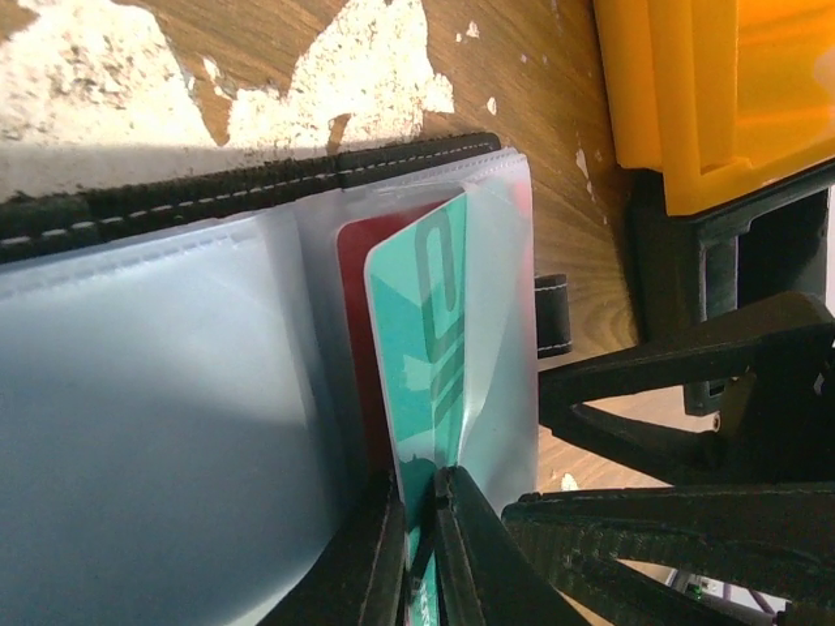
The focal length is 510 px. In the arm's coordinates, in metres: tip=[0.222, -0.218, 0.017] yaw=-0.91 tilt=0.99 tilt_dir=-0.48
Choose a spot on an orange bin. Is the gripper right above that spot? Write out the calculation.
Orange bin: at (720, 85)
Where the gripper would land: (419, 501)
Offset right in the picture ≈ 0.121 m
Offset up in the picture ≈ 0.101 m
Picture right, in the arm's axes = (cos(yaw), sin(yaw)) = (cos(-0.91), sin(-0.91)) = (0.614, -0.790)
Picture up, in the arm's axes = (-sin(yaw), cos(yaw)) = (0.790, 0.614)
Move = offset right × picture right + offset up × picture up = 0.121 × (0.614, -0.790) + 0.101 × (0.790, 0.614) = (0.154, -0.034) m
Goal = tip + move = (0.222, -0.218) + (0.154, -0.034) = (0.376, -0.252) m
Length of the move = √(0.154² + (-0.034)²) = 0.158 m
Lined up (within 0.02 m)? 0.158 ≥ 0.02, so no
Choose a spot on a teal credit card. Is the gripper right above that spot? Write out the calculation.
Teal credit card: at (415, 268)
Where the gripper would land: (419, 501)
Offset right in the picture ≈ -0.012 m
Offset up in the picture ≈ 0.043 m
Picture right, in the arm's axes = (cos(yaw), sin(yaw)) = (cos(-0.91), sin(-0.91)) = (0.614, -0.790)
Picture up, in the arm's axes = (-sin(yaw), cos(yaw)) = (0.790, 0.614)
Move = offset right × picture right + offset up × picture up = -0.012 × (0.614, -0.790) + 0.043 × (0.790, 0.614) = (0.027, 0.036) m
Goal = tip + move = (0.222, -0.218) + (0.027, 0.036) = (0.249, -0.182) m
Length of the move = √(0.027² + 0.036²) = 0.045 m
Lined up (within 0.02 m)? 0.045 ≥ 0.02, so no
